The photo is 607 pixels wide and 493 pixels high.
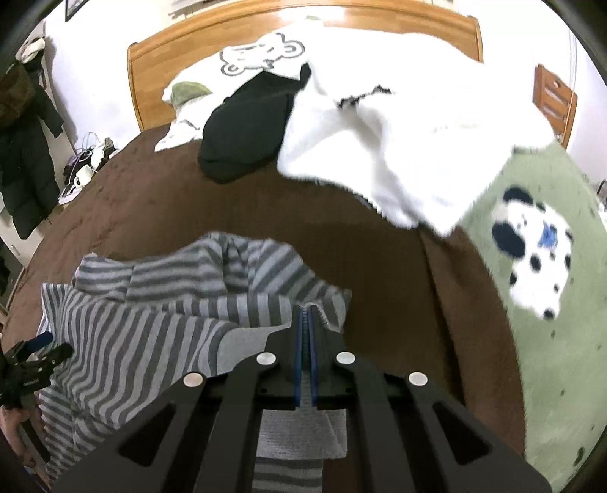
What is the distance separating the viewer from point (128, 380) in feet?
0.471

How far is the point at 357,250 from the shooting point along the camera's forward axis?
0.267 m

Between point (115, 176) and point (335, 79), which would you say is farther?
point (115, 176)

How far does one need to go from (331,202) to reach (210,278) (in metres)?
0.196

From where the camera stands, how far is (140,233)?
0.332m

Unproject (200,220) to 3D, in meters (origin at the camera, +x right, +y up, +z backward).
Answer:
(-0.157, 0.052, -0.334)

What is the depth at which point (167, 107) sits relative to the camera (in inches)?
28.24

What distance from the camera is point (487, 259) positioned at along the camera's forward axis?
0.487 feet

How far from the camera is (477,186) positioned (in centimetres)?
16.9

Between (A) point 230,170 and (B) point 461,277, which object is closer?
(B) point 461,277

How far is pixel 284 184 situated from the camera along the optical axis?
0.366 m

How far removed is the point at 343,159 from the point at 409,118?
5.67 inches

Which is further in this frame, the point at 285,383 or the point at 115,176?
the point at 115,176

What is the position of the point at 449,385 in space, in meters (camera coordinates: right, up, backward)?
(0.133, -0.119, -0.155)

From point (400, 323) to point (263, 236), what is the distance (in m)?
0.194

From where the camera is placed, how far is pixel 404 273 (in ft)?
0.786

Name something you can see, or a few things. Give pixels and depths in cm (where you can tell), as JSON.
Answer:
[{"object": "striped garment", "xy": [151, 325], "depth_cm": 18.2}, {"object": "wooden headboard", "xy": [253, 24]}, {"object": "green panda blanket", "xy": [531, 265]}]

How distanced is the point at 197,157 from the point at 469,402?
2.072ft
